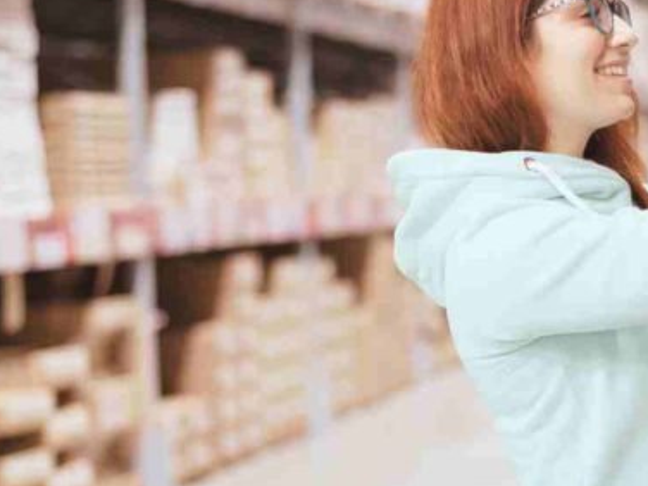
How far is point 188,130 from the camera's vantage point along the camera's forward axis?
6.41 meters

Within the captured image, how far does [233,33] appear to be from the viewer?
8203 millimetres

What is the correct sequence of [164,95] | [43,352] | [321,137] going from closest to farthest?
[43,352] < [164,95] < [321,137]

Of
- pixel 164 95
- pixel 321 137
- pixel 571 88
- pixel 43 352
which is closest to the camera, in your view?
pixel 571 88

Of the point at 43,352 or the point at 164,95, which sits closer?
the point at 43,352

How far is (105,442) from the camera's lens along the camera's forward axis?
19.7ft

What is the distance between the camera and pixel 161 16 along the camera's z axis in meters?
7.78

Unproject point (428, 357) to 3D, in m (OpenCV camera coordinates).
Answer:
(0.54, 0.60, 9.28)

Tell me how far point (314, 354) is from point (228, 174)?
1.09 meters

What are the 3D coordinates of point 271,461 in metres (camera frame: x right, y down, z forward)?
(-0.20, 0.82, 6.72)

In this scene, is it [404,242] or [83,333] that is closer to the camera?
[404,242]

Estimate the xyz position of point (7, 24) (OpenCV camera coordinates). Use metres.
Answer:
(-0.88, -0.61, 5.13)

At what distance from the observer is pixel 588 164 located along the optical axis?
70.4 inches

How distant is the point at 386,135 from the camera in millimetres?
8672

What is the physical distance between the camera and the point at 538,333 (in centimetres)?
165

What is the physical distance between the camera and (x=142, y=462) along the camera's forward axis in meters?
5.93

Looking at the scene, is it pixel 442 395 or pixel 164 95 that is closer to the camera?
pixel 164 95

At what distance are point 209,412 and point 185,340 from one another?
0.28 m

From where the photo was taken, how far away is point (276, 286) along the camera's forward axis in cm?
727

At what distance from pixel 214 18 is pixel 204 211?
1.76 metres

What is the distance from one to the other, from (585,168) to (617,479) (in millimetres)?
314

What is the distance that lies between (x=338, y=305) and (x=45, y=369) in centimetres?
281

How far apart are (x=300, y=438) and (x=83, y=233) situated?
2.11m
